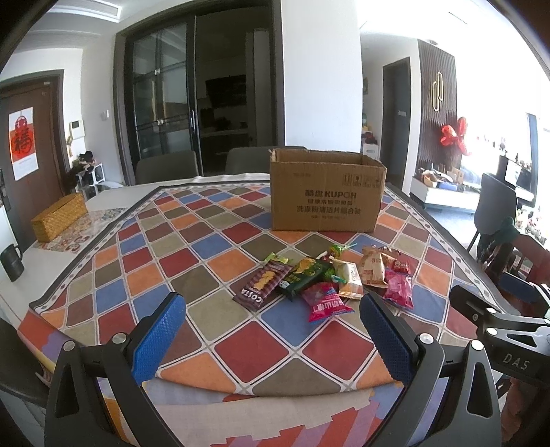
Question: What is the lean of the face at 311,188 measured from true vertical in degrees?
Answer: 3

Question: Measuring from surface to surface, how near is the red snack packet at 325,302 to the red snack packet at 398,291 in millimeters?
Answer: 63

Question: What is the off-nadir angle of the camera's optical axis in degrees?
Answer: 62

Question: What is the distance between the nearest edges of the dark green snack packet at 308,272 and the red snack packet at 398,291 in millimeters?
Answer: 91

